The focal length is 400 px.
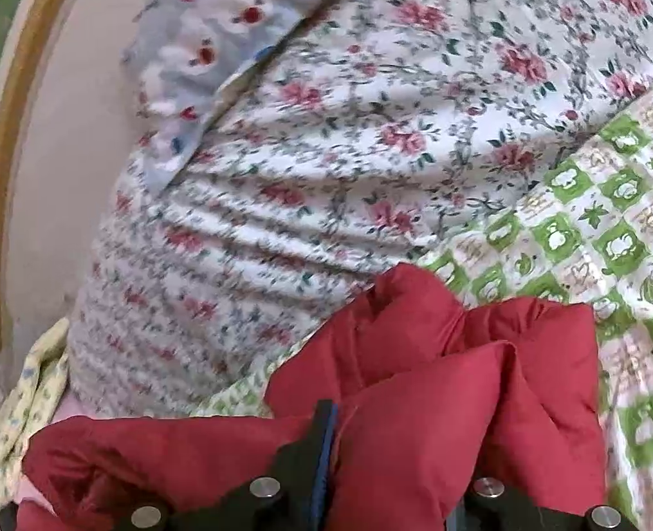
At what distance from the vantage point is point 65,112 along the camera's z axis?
63.8 centimetres

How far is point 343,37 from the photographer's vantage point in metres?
0.358

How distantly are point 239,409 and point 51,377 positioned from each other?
1.765ft

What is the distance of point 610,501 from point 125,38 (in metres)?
0.845

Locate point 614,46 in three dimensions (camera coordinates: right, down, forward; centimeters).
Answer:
(27.2, -23.1, 27.0)

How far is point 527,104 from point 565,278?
17.6 centimetres

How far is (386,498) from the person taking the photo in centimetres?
7.1

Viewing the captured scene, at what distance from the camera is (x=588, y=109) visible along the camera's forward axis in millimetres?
300

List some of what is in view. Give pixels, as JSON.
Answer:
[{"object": "red padded jacket", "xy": [428, 383]}]

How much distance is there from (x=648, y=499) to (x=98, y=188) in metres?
0.948

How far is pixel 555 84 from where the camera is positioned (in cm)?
31.2

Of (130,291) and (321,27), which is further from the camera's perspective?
(130,291)

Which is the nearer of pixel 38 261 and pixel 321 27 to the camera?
pixel 321 27

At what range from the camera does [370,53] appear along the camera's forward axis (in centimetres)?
35.6

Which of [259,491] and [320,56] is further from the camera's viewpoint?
[320,56]

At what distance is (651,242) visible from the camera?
0.228m

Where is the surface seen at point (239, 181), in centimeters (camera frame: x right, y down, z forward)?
(-9.9, -9.5, 43.3)

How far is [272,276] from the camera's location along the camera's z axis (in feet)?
1.553
